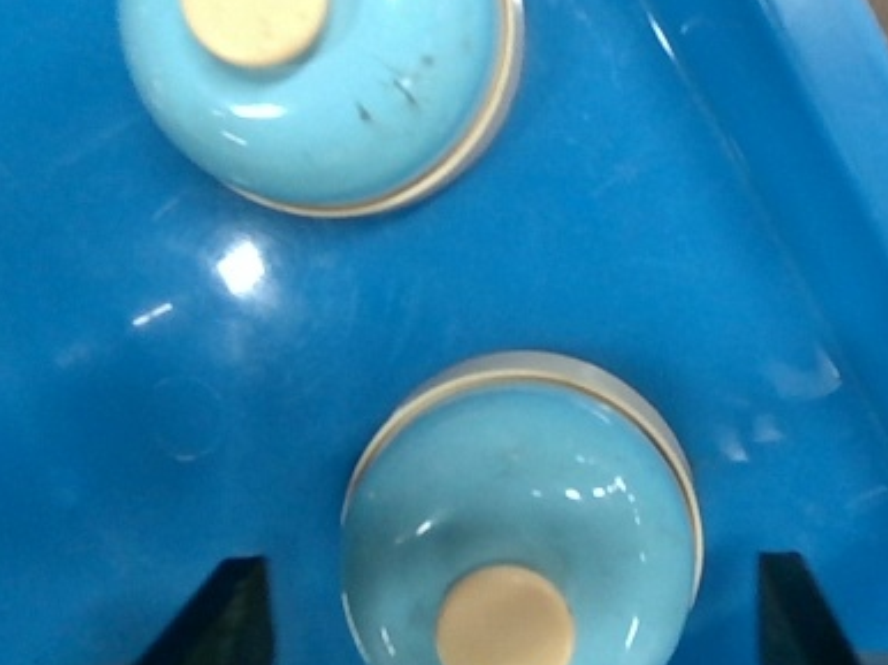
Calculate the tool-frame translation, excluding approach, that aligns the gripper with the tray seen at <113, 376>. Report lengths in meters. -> left by 0.078 m, then up by 0.034 m
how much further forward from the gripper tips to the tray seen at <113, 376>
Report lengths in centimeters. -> 1.3 cm
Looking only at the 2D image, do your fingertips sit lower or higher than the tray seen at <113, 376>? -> lower
